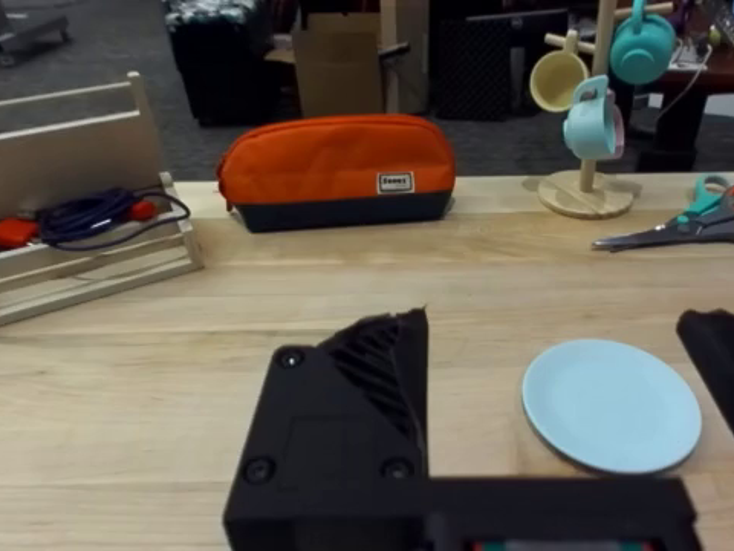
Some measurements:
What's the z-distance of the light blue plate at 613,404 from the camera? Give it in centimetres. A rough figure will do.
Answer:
37 cm
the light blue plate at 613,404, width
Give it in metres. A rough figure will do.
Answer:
0.11 m
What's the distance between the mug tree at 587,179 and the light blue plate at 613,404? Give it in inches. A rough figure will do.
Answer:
12 in
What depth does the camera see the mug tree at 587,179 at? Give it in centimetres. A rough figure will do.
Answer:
59 cm
